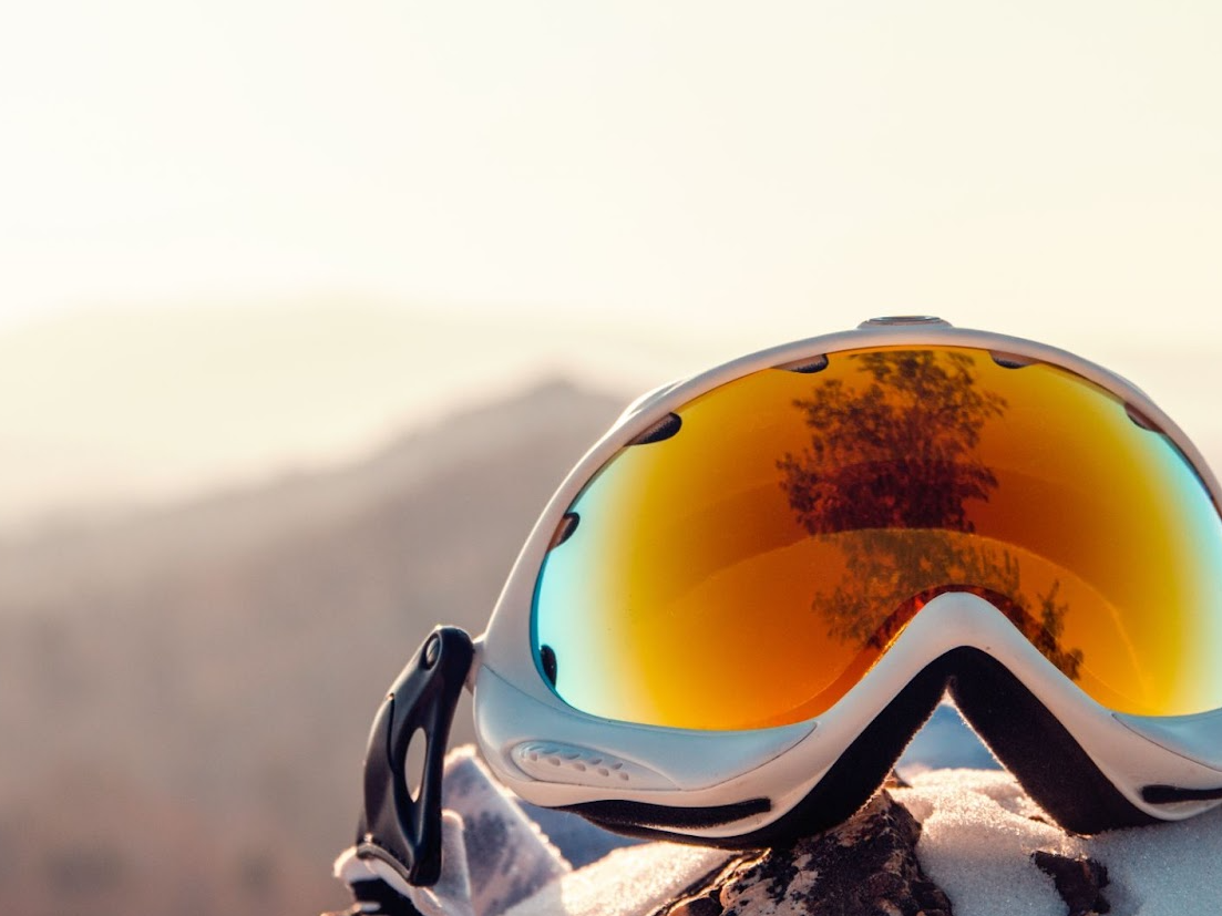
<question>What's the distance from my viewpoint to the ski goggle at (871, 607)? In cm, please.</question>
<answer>45.3</answer>
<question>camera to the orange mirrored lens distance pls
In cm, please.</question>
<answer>45.9</answer>
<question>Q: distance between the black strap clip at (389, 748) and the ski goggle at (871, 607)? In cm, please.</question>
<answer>11.1</answer>
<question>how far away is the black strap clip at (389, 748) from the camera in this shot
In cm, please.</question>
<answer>48.7</answer>
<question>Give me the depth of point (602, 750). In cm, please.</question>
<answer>44.8</answer>
